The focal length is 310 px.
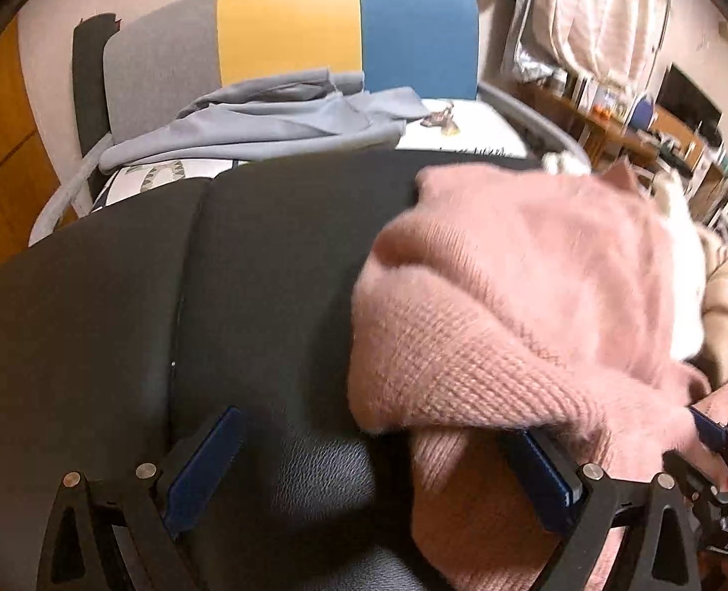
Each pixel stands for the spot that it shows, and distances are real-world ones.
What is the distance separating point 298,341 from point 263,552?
13.9 centimetres

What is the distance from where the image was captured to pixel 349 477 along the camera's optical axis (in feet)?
0.493

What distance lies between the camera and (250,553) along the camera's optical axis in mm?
117

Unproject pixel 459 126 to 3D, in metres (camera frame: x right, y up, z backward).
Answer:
(0.229, 0.413, -0.634)

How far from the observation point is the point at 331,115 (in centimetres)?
60.3

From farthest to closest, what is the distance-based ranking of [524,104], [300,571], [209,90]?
1. [524,104]
2. [209,90]
3. [300,571]

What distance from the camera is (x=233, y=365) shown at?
0.621 ft

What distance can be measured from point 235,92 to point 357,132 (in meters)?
0.338

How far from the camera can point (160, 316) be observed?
20.9 cm

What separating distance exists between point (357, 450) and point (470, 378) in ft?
0.320

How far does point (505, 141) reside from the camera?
0.636 metres

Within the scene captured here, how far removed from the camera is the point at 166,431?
6.19 inches

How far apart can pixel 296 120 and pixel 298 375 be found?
22.48 inches

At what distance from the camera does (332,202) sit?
292 millimetres

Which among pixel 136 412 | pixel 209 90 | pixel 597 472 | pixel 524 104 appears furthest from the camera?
pixel 524 104

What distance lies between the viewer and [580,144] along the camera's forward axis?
2.844 ft

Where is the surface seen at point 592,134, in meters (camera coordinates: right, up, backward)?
(0.821, 0.605, -0.765)

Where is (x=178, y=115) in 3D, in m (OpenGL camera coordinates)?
(-0.495, 0.490, -0.605)

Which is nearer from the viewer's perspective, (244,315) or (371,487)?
(371,487)

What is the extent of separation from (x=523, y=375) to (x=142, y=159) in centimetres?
79.1

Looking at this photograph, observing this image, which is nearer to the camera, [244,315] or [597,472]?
[597,472]

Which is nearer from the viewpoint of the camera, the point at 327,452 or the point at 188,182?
the point at 327,452

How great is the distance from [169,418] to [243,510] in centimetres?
8.0
